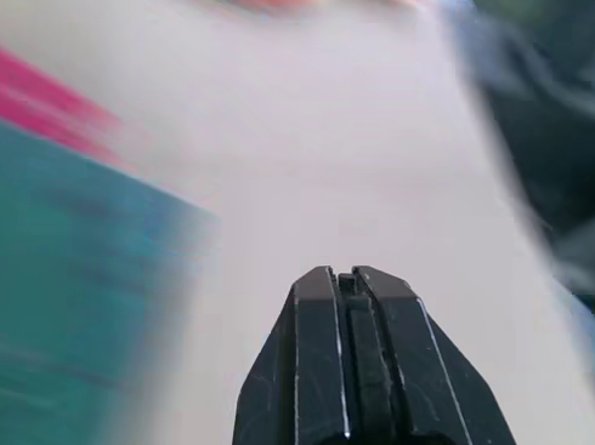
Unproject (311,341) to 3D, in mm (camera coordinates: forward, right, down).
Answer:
(67, 2, 17)

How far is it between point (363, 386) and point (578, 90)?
103.2 centimetres

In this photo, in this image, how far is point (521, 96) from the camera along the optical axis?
0.874 meters

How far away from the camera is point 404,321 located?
0.071 meters

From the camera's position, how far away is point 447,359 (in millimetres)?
67

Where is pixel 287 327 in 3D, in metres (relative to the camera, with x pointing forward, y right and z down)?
(0.073, -0.002, 0.016)

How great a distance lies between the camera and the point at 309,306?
2.91 inches

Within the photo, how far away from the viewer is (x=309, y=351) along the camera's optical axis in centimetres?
6.6

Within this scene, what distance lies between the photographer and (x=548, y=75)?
2.992 ft

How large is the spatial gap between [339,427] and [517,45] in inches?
41.09

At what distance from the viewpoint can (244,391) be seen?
65mm

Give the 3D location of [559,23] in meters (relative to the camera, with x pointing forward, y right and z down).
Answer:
(0.946, 0.514, -0.391)

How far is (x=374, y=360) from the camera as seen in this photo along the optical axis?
0.066 meters

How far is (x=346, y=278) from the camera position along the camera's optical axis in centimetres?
9.0
